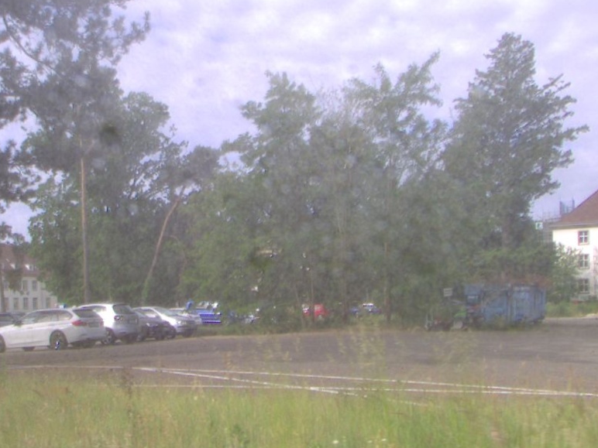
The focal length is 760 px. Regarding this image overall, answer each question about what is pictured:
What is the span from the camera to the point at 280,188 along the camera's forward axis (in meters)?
30.8

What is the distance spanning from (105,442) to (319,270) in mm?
26067

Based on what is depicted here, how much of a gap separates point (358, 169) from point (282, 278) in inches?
222

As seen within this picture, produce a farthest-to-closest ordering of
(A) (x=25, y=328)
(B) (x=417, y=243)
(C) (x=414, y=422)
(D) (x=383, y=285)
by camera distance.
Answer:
1. (D) (x=383, y=285)
2. (B) (x=417, y=243)
3. (A) (x=25, y=328)
4. (C) (x=414, y=422)

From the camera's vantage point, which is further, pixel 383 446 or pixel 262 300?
pixel 262 300

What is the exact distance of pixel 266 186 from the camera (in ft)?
100

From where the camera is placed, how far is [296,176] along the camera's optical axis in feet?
106

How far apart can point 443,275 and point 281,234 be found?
20.4ft

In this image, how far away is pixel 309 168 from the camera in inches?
1177

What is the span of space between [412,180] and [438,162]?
130 inches

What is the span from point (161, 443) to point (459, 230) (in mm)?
26974

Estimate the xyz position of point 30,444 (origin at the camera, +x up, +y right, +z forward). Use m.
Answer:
(-1.43, -1.82, 4.86)

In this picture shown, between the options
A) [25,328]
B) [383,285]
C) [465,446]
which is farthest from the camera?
[383,285]

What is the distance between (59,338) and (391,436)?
22.6 meters

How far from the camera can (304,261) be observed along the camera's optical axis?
29772mm

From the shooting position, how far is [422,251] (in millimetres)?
29552

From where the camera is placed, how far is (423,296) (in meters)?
30.5

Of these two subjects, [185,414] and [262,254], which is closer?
[185,414]

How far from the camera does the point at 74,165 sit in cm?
1923

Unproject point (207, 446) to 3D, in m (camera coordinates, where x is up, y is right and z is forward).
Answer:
(-1.56, -0.66, 5.40)

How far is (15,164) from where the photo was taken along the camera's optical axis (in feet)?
57.6

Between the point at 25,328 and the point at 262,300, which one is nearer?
the point at 25,328

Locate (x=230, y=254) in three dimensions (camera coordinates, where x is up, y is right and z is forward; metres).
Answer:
(-1.36, -3.15, 34.85)
